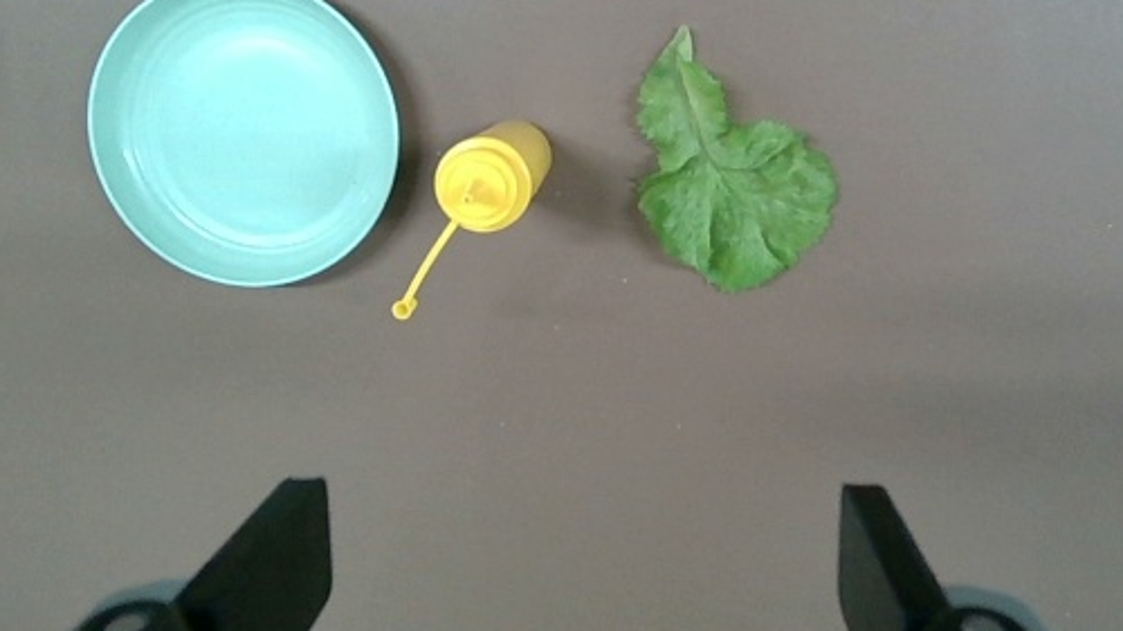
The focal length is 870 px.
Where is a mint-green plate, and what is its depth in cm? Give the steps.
Location: (243, 126)
Opposite edges: (88, 129), (398, 129)
Size in the image = 398 − 88 = 310 px
Real size ≈ 19.8 cm
Distance from the camera = focal length × real size ÷ size in the image = 870 × 19.8 ÷ 310 = 55.6 cm
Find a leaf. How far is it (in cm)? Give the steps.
Location: (737, 200)
Opposite edges: (638, 104), (800, 253)
Size in the image = √((800 − 638)² + (253 − 104)²) = 220 px
Real size ≈ 14.3 cm
Distance from the camera = focal length × real size ÷ size in the image = 870 × 14.3 ÷ 220 = 56.5 cm
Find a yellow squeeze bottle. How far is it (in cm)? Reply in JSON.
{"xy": [492, 171], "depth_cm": 42.0}
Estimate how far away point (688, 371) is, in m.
0.591
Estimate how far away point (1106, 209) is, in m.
0.566
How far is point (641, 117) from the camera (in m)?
0.557
